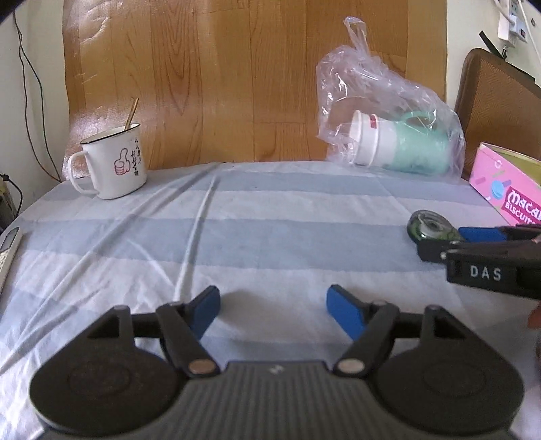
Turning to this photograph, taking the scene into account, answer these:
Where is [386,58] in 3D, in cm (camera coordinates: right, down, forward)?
(18.4, -28.3, 32.0)

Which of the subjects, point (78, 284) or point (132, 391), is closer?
point (132, 391)

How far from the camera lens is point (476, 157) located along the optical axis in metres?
0.286

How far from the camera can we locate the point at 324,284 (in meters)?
0.172

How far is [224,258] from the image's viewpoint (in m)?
0.195

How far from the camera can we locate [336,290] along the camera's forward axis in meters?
0.134

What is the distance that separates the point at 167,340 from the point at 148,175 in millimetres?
345

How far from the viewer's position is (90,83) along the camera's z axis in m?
0.340

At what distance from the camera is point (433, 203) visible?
25.9 centimetres

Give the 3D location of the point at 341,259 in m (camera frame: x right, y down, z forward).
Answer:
(0.051, 0.023, 0.191)

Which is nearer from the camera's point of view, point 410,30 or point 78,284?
point 78,284

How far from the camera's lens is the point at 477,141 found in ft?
1.187

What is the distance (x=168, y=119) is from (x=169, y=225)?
265mm

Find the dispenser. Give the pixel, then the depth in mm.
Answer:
(431, 229), 194 mm

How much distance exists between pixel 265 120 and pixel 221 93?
0.089 m

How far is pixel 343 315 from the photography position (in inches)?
4.75

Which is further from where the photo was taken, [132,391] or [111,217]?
[111,217]

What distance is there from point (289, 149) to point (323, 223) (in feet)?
0.727
